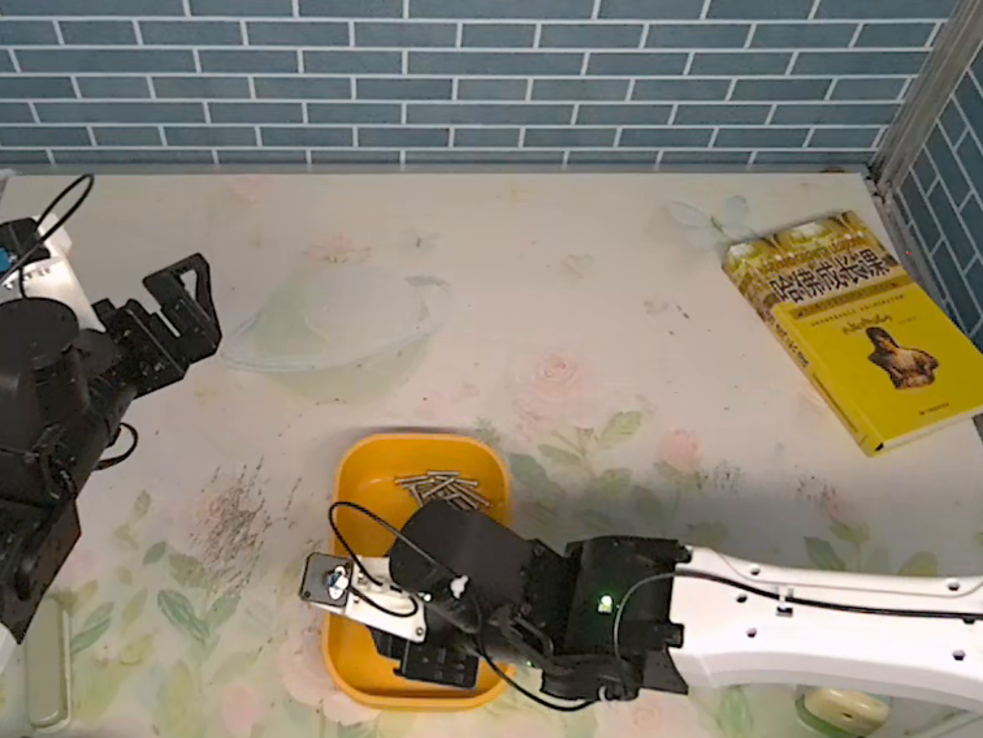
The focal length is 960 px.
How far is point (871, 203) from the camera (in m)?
1.220
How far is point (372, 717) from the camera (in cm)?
81.6
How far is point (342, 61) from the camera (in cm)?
113.9
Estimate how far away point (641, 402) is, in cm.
102.3
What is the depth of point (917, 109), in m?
1.181
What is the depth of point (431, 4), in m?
1.084
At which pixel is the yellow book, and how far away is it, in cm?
(895, 370), 100.6 cm
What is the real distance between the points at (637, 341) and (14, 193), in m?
0.791
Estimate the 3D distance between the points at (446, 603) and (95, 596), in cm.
46.5
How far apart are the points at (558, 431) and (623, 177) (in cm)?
40.5
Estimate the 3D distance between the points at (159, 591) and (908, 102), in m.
1.039
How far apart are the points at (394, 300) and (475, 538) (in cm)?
56.5
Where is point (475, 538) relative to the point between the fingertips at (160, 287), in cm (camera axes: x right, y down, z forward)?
22.6, 13.9, -18.0
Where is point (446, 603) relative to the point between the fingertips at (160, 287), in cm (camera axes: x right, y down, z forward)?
21.0, 17.8, -17.3
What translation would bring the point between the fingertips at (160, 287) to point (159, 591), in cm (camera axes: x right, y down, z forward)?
-4.0, 28.7, 15.6
